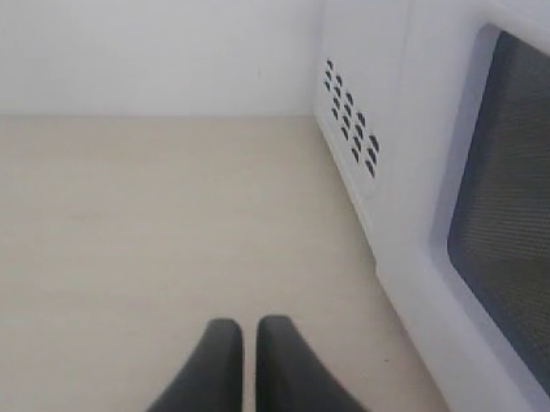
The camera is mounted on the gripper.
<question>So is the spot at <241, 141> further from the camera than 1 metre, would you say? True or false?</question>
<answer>false</answer>
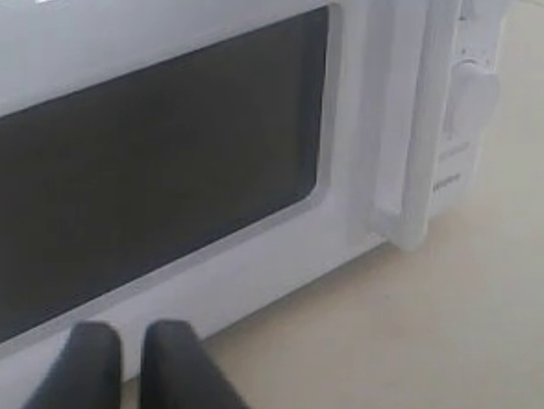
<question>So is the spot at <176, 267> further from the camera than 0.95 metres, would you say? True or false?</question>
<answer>false</answer>
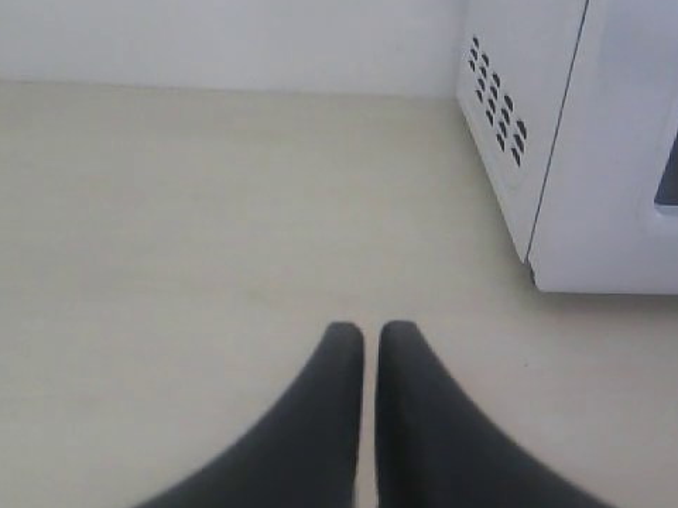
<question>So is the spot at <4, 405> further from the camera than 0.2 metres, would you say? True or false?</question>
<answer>true</answer>
